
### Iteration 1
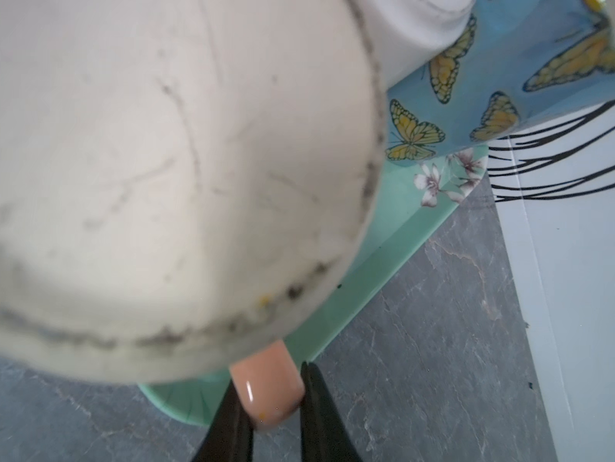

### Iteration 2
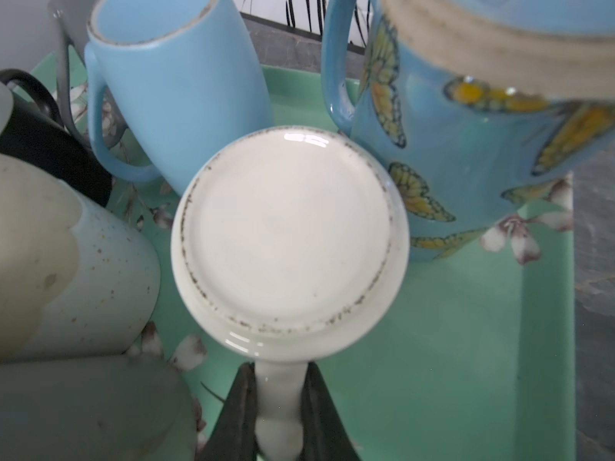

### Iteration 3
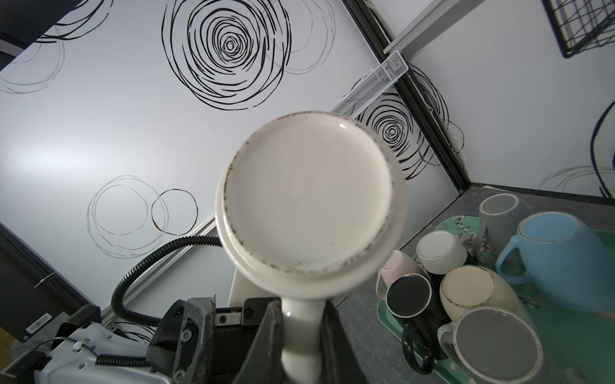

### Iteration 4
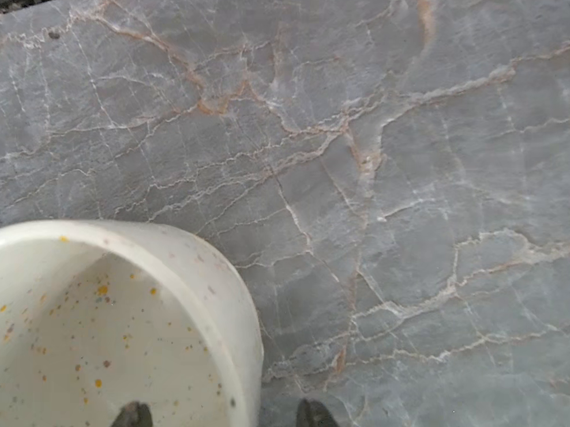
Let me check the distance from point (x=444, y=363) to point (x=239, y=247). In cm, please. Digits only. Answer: 9.6
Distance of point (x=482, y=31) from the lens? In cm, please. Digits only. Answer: 17.9
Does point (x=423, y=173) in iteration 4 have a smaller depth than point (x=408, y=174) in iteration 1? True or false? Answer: true
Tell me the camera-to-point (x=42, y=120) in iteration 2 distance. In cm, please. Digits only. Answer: 14.5
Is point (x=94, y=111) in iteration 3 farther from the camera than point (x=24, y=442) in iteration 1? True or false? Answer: true
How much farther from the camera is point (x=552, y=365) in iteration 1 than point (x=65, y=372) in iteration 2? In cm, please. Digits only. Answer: 25.3
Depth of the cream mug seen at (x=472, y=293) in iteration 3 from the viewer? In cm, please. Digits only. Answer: 29.3
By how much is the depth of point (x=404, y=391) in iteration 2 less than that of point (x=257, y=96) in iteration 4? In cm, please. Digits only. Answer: 3.9
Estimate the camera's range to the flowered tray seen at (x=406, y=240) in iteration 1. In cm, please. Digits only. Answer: 19.4
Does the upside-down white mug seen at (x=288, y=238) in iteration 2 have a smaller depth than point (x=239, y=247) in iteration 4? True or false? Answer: true
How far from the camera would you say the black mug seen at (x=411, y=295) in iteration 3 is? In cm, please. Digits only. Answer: 35.2
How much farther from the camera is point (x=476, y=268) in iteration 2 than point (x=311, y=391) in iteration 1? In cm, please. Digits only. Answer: 8.7
